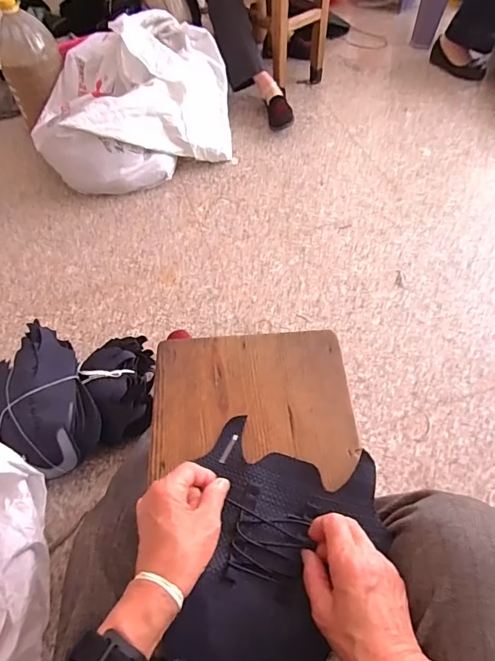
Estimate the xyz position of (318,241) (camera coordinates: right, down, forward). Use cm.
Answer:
(19.7, -24.5, 123.2)

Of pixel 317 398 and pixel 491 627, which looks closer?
pixel 491 627

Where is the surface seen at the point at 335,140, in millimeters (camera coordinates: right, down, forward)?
(293, -631, 1489)

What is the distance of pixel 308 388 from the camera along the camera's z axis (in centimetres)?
51.8

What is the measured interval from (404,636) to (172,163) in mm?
1329

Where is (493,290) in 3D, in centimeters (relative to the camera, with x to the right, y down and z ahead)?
(60.6, -9.7, 110.4)

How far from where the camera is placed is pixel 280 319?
42.83 inches

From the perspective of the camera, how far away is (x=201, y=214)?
130.9 cm

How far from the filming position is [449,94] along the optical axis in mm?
1618

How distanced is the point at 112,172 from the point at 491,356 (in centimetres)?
111.6

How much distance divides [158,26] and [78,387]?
117.0 centimetres

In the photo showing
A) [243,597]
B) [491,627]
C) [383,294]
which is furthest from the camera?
[383,294]

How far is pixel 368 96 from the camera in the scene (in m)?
1.627

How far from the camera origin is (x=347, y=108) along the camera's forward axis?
158.9cm

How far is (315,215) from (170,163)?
47.7cm

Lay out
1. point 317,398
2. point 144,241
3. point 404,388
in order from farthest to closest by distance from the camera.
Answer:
1. point 144,241
2. point 404,388
3. point 317,398

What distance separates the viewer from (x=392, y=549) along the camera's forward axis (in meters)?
0.402

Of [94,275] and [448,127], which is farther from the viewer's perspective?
[448,127]

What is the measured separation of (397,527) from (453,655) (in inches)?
4.04

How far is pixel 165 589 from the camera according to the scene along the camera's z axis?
324mm

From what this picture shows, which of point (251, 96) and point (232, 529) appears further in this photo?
point (251, 96)

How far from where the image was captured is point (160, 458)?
474mm

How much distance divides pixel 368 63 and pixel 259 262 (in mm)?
1123
